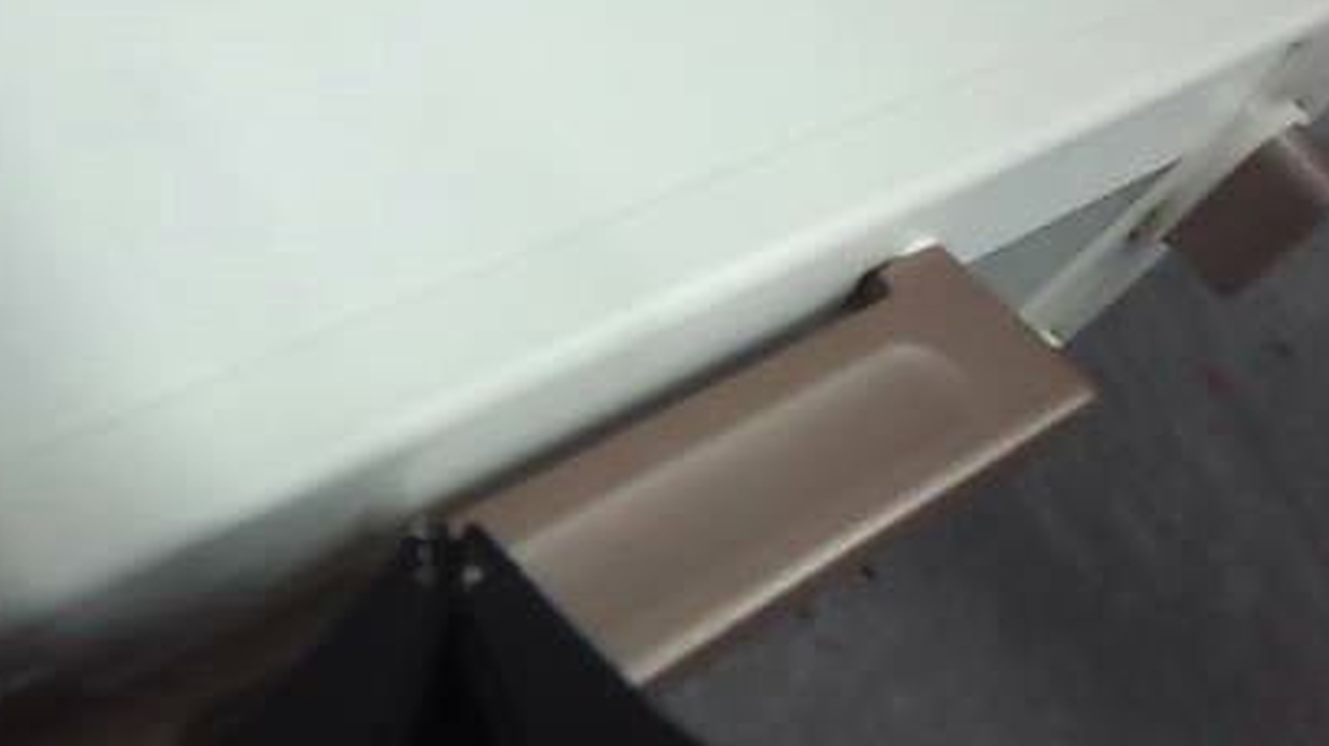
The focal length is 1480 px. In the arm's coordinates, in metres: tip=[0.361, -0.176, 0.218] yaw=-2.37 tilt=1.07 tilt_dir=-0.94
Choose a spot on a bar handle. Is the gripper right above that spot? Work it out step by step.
Bar handle: pixel (783, 462)
Spot straight below the gripper: (439, 672)
Gap right in the picture ≈ 0.039 m
Gap up in the picture ≈ 0.030 m
Picture right, in the arm's axes = (cos(yaw), sin(yaw)) = (cos(-2.37), sin(-2.37)) = (-0.717, -0.697)
Picture up, in the arm's axes = (-sin(yaw), cos(yaw)) = (0.697, -0.717)
Move = gap right * picture right + gap up * picture up = 0.039 * (-0.717, -0.697) + 0.030 * (0.697, -0.717) = (-0.007, -0.049) m
Goal = tip + move = (0.361, -0.176) + (-0.007, -0.049) = (0.354, -0.225) m
Length of the move = sqrt((-0.007)^2 + (-0.049)^2) = 0.049 m
Lined up (within 0.02 m)? 0.049 >= 0.02, so no
